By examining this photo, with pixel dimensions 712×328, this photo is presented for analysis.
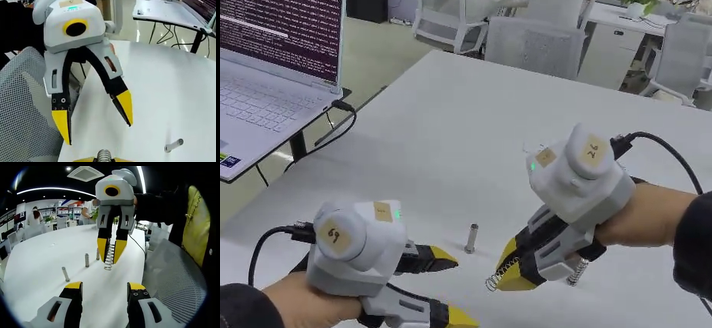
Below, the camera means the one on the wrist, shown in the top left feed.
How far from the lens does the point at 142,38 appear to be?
1.862m

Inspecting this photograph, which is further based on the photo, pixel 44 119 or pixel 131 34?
pixel 131 34

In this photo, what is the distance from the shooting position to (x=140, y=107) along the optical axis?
0.879ft

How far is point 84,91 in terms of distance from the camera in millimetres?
309

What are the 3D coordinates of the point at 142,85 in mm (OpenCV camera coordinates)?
(89, 9, 311)

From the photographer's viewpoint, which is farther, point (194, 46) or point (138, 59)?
point (194, 46)

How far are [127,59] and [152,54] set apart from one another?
101 mm

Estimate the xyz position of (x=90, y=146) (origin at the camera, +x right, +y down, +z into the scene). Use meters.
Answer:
(-0.034, 0.127, 0.213)

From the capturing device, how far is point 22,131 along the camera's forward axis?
0.175 m

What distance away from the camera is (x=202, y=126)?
8.60 inches

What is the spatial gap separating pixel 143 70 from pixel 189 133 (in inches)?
8.43

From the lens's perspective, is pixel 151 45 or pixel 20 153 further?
pixel 151 45

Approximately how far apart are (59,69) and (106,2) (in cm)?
219.9

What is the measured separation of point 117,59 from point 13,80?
7.19 inches

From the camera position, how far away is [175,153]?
188mm

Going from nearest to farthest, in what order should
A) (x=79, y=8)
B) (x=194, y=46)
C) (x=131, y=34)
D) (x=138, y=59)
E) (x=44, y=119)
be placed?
1. (x=79, y=8)
2. (x=44, y=119)
3. (x=138, y=59)
4. (x=194, y=46)
5. (x=131, y=34)

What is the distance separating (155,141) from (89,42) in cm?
21.7

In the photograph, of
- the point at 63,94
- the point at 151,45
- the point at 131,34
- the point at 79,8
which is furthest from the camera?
the point at 131,34

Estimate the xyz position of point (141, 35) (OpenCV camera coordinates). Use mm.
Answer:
(562, -787, 1933)

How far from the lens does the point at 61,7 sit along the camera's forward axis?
10.5cm

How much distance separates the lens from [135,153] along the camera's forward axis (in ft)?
0.649

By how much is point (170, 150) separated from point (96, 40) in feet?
0.775

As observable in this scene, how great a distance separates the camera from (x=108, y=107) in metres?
0.272
